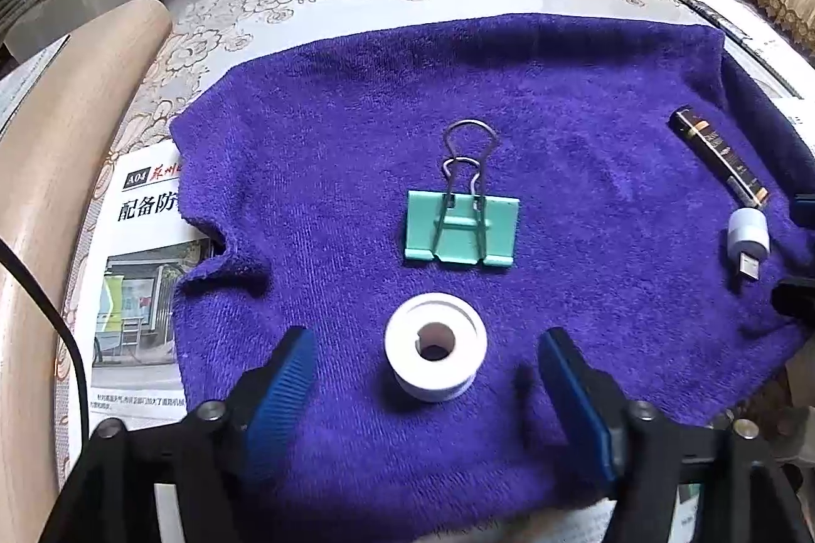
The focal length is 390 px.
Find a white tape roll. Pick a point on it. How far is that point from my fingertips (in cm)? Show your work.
Where the fingertips would meet: at (426, 334), depth ≈ 13.1 cm
White tape roll: at (427, 322), depth ≈ 10.9 cm
Ahead = object depth - fingertip depth = 10.9 - 13.1 = -2.2 cm
Right of the fingertips ≈ 0.0 cm
Down from the fingertips ≈ -0.9 cm
Distance = √(ahead² + right² + down²) = √((-2.2)² + 0.0² + (-0.9)²) = 2.4 cm
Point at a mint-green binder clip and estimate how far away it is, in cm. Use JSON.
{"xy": [462, 229], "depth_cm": 14.3}
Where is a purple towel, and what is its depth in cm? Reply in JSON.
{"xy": [305, 149], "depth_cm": 17.4}
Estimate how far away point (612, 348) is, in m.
0.131
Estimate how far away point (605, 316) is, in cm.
13.7
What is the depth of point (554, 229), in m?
0.157
